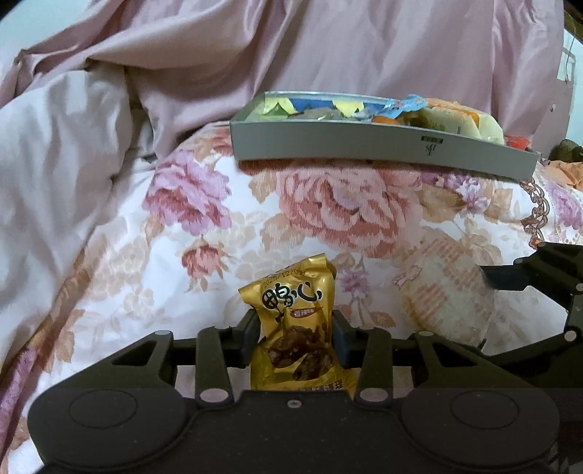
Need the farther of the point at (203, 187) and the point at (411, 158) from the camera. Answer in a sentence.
It's the point at (203, 187).
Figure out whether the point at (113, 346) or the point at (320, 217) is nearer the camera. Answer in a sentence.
The closer one is the point at (113, 346).
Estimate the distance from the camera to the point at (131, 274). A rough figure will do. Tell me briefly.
Depth: 22 cm.
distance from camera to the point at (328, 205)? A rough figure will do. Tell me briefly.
Around 26 cm.
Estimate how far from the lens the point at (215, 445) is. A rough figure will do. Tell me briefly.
Approximately 4 cm.
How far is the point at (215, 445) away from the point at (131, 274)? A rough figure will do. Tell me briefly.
About 23 cm.
